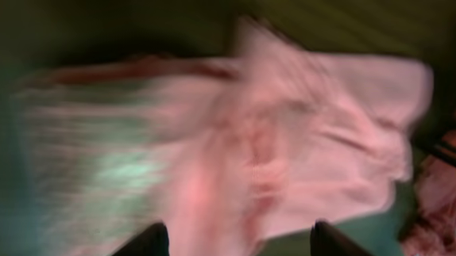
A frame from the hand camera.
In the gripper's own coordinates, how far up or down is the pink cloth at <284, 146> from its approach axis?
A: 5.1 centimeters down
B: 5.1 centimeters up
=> A
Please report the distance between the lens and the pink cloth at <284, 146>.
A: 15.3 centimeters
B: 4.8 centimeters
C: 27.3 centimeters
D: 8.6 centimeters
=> C
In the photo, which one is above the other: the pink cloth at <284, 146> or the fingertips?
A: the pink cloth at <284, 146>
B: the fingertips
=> A
